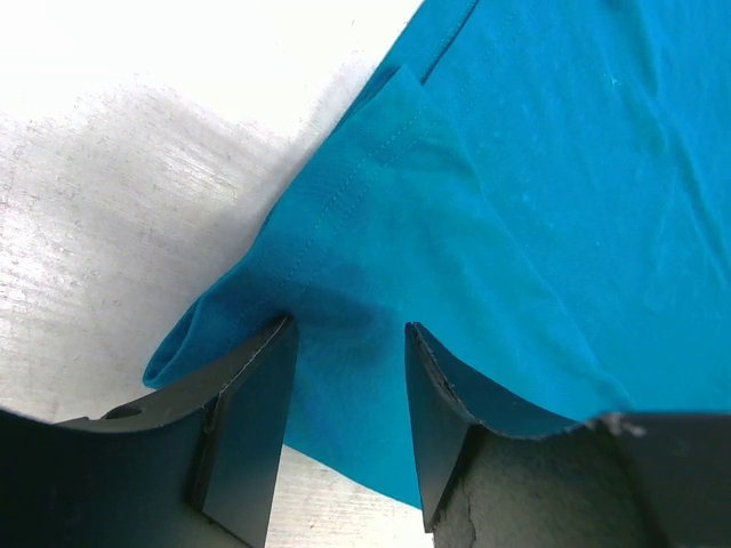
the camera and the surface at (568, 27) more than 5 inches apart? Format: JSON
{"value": true}
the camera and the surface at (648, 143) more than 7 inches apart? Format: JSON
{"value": true}
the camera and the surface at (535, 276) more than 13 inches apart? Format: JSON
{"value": false}
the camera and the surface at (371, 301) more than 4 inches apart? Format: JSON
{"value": true}
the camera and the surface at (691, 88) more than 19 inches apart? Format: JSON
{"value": false}
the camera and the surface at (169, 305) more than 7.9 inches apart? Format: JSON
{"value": false}
